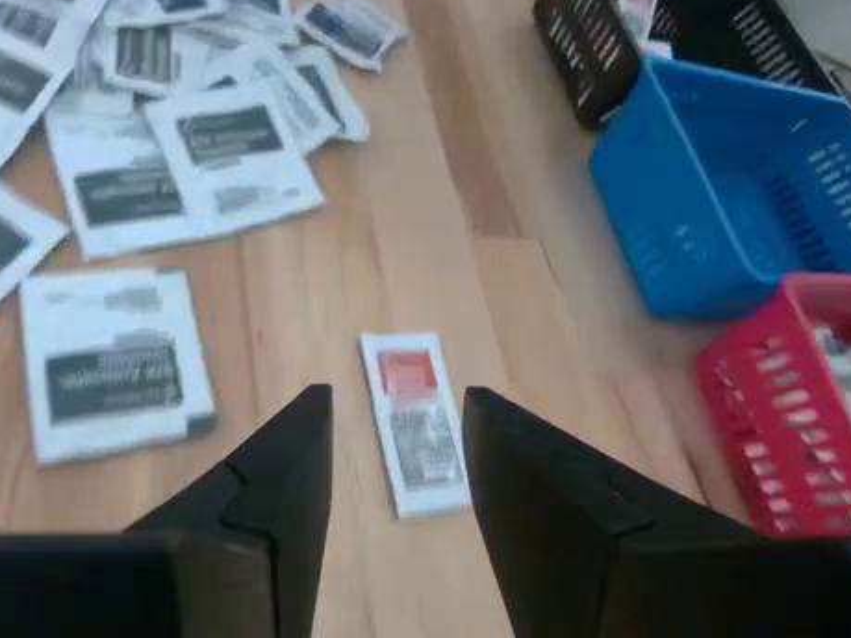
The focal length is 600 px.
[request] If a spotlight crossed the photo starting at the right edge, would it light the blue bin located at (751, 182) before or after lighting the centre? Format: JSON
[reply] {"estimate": "before"}
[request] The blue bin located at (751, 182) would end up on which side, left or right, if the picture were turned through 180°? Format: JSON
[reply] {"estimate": "left"}
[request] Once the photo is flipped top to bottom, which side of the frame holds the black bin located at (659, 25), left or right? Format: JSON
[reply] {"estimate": "right"}
